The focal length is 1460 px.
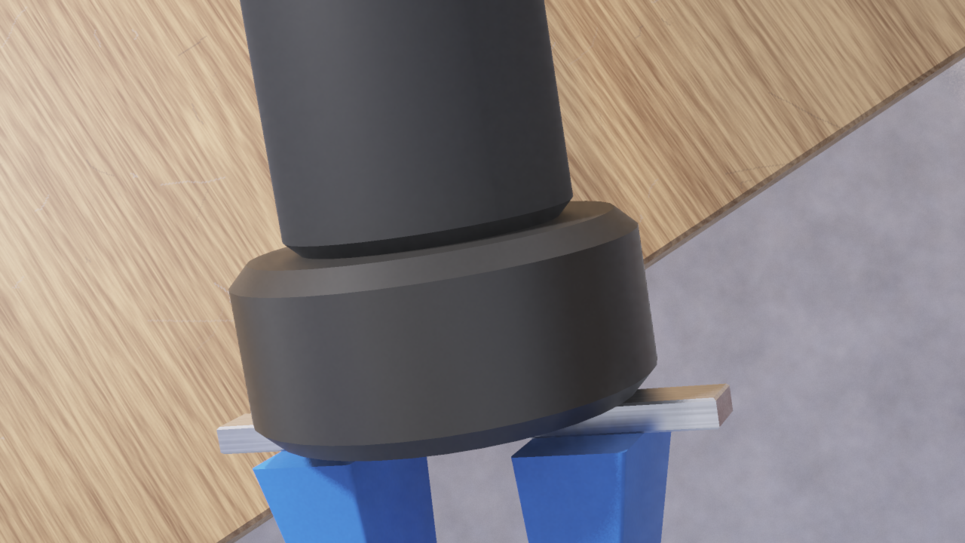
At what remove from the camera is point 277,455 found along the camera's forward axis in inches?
11.88

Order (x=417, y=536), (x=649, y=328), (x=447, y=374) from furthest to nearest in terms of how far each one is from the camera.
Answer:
1. (x=417, y=536)
2. (x=649, y=328)
3. (x=447, y=374)

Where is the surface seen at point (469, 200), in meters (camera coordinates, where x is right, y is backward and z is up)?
(-0.002, -0.261, 0.013)

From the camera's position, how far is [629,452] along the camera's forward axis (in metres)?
0.27

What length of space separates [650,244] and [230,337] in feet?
0.57

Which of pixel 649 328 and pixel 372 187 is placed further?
pixel 649 328

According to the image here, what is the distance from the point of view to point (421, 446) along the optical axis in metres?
0.26

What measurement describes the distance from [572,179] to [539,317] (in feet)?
1.13

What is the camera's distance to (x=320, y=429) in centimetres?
26.0

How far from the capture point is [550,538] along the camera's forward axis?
273 millimetres

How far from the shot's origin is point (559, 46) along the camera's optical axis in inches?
23.79

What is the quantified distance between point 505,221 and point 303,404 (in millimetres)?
49

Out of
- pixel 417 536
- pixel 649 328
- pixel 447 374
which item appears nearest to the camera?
pixel 447 374

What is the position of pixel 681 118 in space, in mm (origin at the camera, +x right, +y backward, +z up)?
(81, -599, 63)

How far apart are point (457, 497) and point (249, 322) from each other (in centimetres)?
104.5

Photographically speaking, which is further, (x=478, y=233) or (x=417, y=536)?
(x=417, y=536)

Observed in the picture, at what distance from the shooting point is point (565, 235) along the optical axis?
0.26 metres

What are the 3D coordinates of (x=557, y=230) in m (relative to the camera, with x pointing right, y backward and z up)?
(0.013, -0.261, 0.007)

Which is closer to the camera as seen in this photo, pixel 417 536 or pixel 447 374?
pixel 447 374

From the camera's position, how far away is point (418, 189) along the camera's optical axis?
10.19 inches

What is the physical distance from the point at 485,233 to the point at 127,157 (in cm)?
36.7

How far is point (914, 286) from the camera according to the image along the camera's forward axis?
52.01 inches

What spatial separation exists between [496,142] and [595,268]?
2.9 centimetres
